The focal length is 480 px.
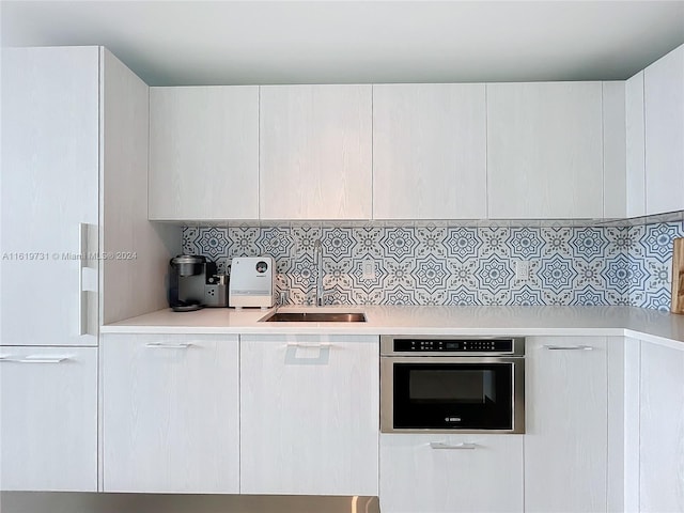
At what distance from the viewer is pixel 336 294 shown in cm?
284

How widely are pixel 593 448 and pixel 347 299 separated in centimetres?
142

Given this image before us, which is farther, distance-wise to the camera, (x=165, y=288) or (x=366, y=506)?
(x=165, y=288)

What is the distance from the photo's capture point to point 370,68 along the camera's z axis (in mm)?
2484

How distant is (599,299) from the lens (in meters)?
2.79

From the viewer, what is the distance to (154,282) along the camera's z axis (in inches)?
99.8

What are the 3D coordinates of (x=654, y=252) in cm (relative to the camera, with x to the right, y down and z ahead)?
(167, -2, 258)

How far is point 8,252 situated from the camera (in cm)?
200

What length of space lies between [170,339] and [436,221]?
4.60ft

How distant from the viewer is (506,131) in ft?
7.85

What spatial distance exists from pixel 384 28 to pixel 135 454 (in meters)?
2.09

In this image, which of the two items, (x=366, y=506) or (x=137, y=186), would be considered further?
(x=137, y=186)

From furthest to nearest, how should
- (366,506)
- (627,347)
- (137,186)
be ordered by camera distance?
(137,186) → (627,347) → (366,506)

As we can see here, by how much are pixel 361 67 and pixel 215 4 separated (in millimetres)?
825

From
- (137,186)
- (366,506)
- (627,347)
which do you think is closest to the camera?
(366,506)

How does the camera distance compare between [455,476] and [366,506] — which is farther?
[455,476]

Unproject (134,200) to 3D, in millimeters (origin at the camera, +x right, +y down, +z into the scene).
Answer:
(-992, -268, 2305)

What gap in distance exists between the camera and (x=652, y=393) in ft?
5.94

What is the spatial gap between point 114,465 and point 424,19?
2.26 metres

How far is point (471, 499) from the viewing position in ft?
6.51

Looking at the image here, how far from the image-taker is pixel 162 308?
8.67ft

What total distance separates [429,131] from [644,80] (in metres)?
0.99

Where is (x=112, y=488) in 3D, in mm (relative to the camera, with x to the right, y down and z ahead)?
(-954, 968, 2010)
